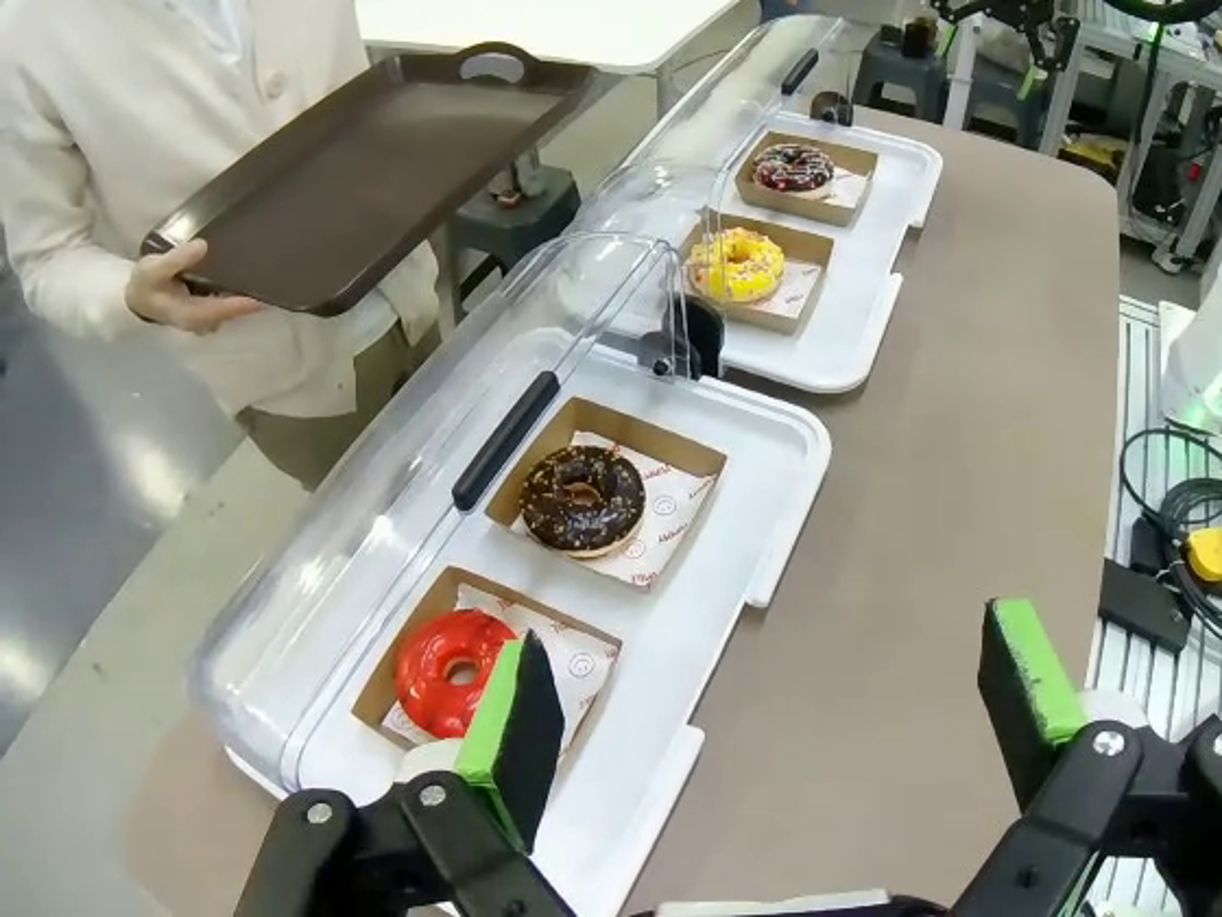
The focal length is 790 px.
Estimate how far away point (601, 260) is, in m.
0.52
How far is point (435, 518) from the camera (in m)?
0.38
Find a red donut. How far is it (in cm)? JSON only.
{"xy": [459, 638], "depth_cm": 49.3}
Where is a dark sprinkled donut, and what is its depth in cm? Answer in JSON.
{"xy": [788, 169], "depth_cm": 85.9}
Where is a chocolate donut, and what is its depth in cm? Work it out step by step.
Position in the image: (583, 496)
Opposite edges: (522, 502), (644, 502)
Apparent span = 644 - 522 = 122 px
Physical span ≈ 9.1 cm
Distance from the camera = focal length * physical span / apparent span = 790 * 9.1 / 122 = 58.9 cm
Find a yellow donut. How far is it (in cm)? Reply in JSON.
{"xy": [734, 267], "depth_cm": 75.1}
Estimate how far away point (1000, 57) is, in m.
2.45
